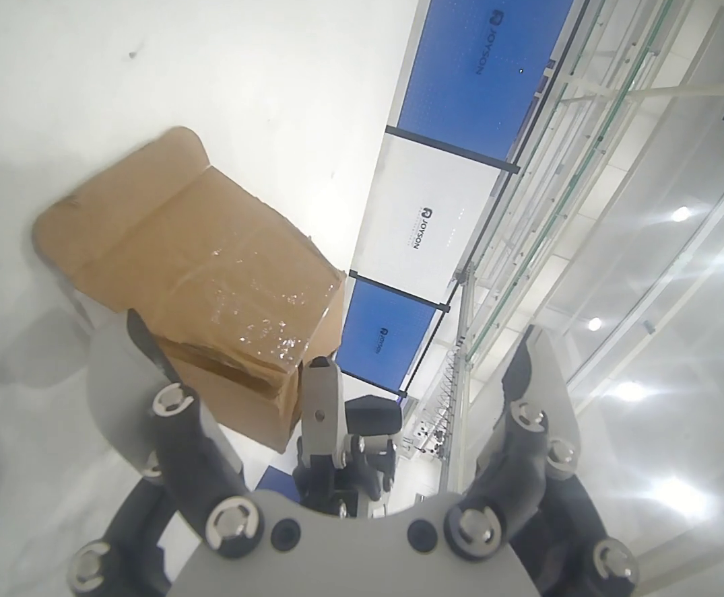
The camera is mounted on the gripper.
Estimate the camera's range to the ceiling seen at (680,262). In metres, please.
3.56 metres
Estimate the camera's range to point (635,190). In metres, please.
4.22 metres
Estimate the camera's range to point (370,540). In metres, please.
0.06 metres
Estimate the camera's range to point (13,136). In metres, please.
0.08 metres
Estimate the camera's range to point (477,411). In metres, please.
6.36 metres
